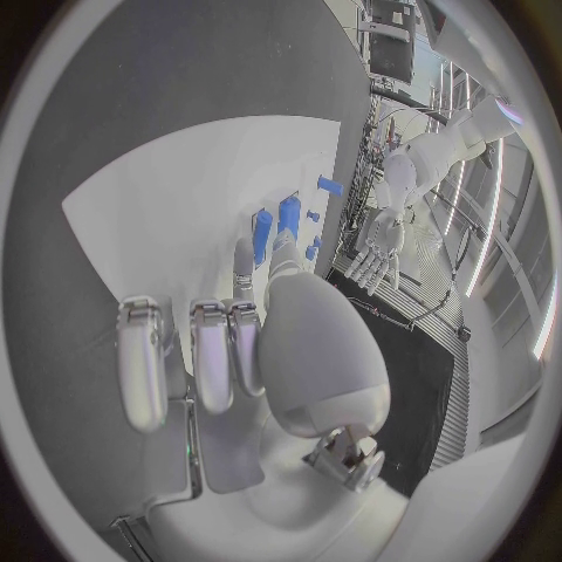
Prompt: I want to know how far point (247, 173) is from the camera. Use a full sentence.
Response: Seen from the camera, point (247, 173) lies at a depth of 0.133 metres.

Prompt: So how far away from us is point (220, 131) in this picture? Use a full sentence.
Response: The z-distance from the camera to point (220, 131) is 0.095 metres.

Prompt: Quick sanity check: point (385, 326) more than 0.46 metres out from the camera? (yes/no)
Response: yes

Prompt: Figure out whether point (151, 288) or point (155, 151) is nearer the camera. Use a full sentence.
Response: Between point (155, 151) and point (151, 288), the one closer to the camera is point (155, 151).

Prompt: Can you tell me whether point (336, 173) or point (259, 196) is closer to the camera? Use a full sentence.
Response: Of point (336, 173) and point (259, 196), the one in front from the camera's view is point (259, 196).

